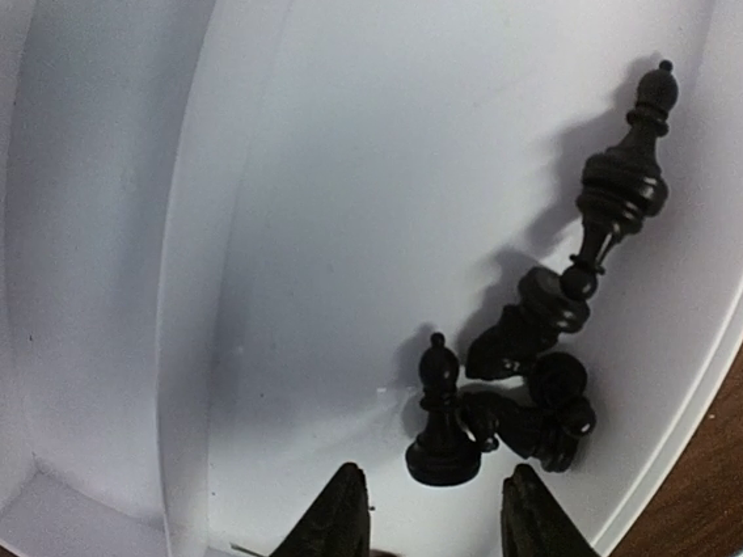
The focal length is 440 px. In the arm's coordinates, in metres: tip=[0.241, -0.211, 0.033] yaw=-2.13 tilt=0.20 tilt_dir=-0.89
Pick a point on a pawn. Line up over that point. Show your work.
Pawn: at (443, 459)
Spot straight below the gripper: (433, 460)
Gap right in the image ≈ 0.003 m
Gap up in the image ≈ -0.001 m
Image right, in the arm's axes = (cos(yaw), sin(yaw)) = (cos(-2.13), sin(-2.13)) = (-0.531, -0.848)
Image up, in the arm's axes = (-sin(yaw), cos(yaw)) = (0.848, -0.531)
Move = gap right × image right + gap up × image up = 0.003 × (-0.531, -0.848) + (-0.001) × (0.848, -0.531) = (-0.002, -0.002) m
New position = tip + move = (0.241, -0.211) + (-0.002, -0.002) = (0.239, -0.213) m
Length of the move = √((-0.002)² + (-0.002)²) = 0.003 m
Lined up before moving (within 0.02 m)? 0.003 < 0.02, so yes
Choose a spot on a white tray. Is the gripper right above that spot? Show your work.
White tray: at (298, 148)
Spot straight below the gripper: (433, 460)
Gap right in the image ≈ -0.030 m
Gap up in the image ≈ 0.074 m
Image right, in the arm's axes = (cos(yaw), sin(yaw)) = (cos(-2.13), sin(-2.13)) = (-0.531, -0.848)
Image up, in the arm's axes = (-sin(yaw), cos(yaw)) = (0.848, -0.531)
Move = gap right × image right + gap up × image up = -0.030 × (-0.531, -0.848) + 0.074 × (0.848, -0.531) = (0.079, -0.014) m
New position = tip + move = (0.241, -0.211) + (0.079, -0.014) = (0.320, -0.225) m
Length of the move = √(0.079² + (-0.014)²) = 0.080 m
Lined up (within 0.02 m)? 0.080 ≥ 0.02, so no
